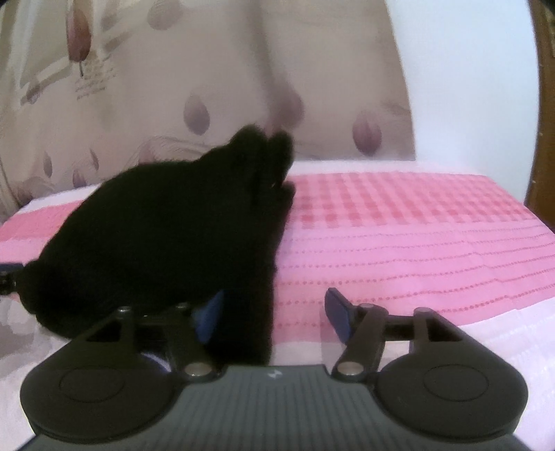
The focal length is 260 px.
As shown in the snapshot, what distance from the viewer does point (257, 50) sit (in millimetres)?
365

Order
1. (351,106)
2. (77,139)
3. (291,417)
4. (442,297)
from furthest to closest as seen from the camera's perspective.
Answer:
(77,139), (351,106), (442,297), (291,417)

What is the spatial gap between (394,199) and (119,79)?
54.6cm

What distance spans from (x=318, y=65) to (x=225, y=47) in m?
0.164

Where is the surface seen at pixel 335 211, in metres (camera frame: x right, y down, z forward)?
(0.069, -0.024, 0.295)

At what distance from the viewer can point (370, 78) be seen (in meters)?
0.371

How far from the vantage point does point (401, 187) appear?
0.331 metres

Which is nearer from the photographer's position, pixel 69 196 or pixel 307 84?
pixel 307 84

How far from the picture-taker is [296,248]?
0.798 feet

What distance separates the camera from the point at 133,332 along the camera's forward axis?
0.217 ft

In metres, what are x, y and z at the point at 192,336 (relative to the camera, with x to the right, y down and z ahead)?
(-0.024, 0.030, 0.069)

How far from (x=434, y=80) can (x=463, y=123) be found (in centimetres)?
11.3

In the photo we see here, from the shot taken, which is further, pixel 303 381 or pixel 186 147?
pixel 186 147

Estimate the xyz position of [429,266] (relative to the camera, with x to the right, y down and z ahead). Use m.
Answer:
(0.135, 0.030, 0.199)

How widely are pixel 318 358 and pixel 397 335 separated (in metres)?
0.083

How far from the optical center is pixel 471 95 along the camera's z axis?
36.0cm

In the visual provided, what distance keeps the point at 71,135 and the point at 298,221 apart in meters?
0.596

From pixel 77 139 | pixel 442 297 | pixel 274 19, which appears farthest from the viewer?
pixel 77 139

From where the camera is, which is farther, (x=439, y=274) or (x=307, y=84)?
(x=307, y=84)

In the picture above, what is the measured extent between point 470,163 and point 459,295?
44.1cm

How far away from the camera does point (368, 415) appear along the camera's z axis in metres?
0.041

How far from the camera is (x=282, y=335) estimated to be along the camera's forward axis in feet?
0.547

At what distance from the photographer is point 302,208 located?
308mm
